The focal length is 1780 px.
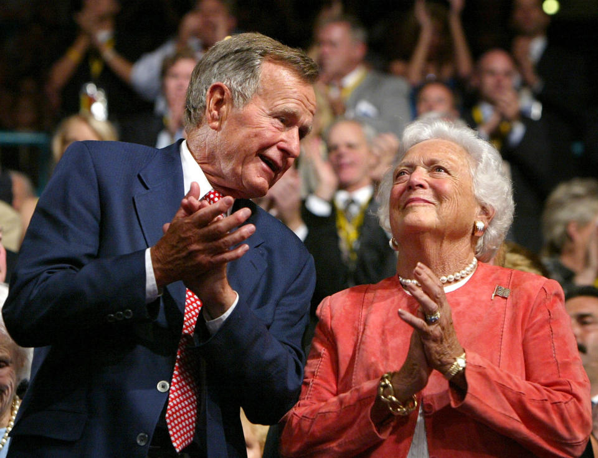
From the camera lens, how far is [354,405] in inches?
188

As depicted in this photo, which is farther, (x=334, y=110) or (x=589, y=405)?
(x=334, y=110)

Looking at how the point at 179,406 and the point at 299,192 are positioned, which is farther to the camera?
the point at 299,192

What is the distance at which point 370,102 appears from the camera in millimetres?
12906

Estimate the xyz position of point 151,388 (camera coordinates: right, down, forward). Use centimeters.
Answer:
(-37, 39, 439)

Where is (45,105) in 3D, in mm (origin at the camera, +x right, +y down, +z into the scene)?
(-1917, -931, 13445)

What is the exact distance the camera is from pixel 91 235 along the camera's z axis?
4496 mm

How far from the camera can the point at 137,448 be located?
14.1ft

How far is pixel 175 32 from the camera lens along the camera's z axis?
47.0ft

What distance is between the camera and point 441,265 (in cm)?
522

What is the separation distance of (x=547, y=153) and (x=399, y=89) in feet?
4.27

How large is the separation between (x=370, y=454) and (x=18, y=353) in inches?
51.6

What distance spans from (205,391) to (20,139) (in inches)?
337

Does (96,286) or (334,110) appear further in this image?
(334,110)

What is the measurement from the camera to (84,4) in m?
13.9

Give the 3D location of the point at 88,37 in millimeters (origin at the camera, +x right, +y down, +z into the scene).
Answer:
(-1642, -1494, 13906)

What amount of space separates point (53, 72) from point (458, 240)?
29.8 feet

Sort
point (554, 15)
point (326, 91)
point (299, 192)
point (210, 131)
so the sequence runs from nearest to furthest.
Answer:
1. point (210, 131)
2. point (299, 192)
3. point (326, 91)
4. point (554, 15)

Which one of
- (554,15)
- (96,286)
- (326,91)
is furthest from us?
(554,15)

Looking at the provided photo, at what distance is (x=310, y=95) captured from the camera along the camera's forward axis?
511 cm

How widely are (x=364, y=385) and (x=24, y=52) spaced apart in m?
9.51

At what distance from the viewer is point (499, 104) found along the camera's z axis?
12406mm

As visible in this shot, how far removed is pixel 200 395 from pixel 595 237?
575cm
